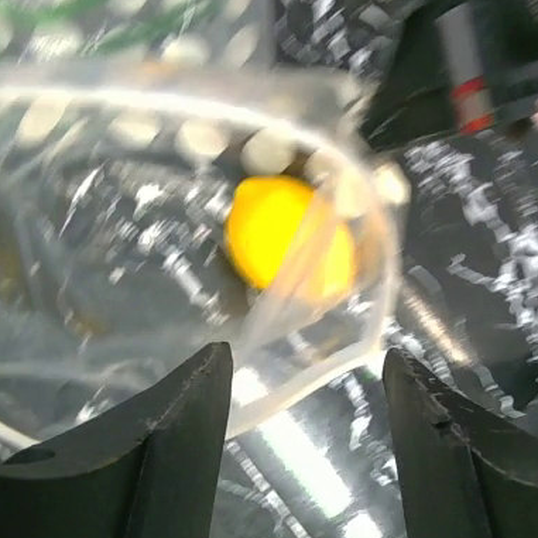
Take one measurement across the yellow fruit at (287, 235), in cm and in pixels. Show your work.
Real span ≈ 8.3 cm
Endpoints: (226, 221), (354, 251)
Span in pixels = √((354 - 226)² + (251 - 221)²) = 131 px
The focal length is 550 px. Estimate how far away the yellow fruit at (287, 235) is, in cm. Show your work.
Distance from the camera = focal length × real span / span in pixels = 550 × 8.3 / 131 = 34.8 cm
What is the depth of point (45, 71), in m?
0.345
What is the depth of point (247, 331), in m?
0.362
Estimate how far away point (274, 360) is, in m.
0.363
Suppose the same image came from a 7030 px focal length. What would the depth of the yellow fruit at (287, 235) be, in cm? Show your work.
Distance from the camera = focal length × real span / span in pixels = 7030 × 8.3 / 131 = 445.4 cm
